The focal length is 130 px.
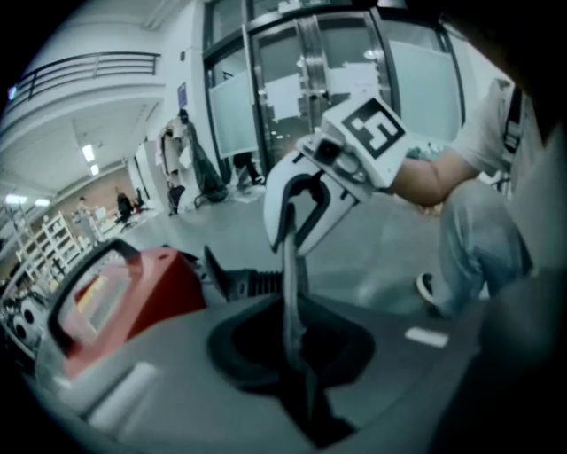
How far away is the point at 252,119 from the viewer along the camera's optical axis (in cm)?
155.5

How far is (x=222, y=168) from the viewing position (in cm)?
210.2

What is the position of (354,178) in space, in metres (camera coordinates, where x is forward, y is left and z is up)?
(0.130, -0.076, 0.052)

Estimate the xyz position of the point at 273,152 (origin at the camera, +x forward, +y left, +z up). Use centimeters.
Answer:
(165.0, 14.5, 98.7)

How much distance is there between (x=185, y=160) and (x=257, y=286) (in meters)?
2.223

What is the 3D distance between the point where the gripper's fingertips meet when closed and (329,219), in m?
0.080

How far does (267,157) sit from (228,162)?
36.03 inches

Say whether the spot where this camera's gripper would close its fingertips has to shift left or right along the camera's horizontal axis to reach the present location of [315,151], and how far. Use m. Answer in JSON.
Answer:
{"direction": "right", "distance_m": 0.024}

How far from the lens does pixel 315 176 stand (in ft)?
0.476

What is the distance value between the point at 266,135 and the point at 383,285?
6.347 feet

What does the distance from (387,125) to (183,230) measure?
1582mm

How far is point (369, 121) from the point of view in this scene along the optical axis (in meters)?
0.096

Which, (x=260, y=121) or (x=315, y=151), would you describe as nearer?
(x=315, y=151)

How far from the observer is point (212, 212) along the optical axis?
1485 mm

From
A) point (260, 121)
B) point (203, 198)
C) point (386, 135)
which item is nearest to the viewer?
point (386, 135)

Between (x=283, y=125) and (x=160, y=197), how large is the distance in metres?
2.714

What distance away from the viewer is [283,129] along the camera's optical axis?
1.434 m

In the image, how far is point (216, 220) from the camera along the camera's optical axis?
4.074 feet

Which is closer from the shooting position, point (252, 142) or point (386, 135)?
point (386, 135)

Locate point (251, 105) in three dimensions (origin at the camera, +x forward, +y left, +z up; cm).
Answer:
(133.0, 42.2, 155.7)

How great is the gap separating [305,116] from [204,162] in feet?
4.831

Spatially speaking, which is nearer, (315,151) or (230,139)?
(315,151)

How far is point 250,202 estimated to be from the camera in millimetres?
1538

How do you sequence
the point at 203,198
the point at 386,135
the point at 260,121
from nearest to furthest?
the point at 386,135, the point at 260,121, the point at 203,198

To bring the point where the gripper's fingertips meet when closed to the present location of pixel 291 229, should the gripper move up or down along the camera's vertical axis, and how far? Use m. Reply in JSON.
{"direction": "up", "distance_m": 0.051}

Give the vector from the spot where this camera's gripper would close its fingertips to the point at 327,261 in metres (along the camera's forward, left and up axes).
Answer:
(0.502, -0.198, -0.112)

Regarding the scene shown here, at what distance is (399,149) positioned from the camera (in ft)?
0.316
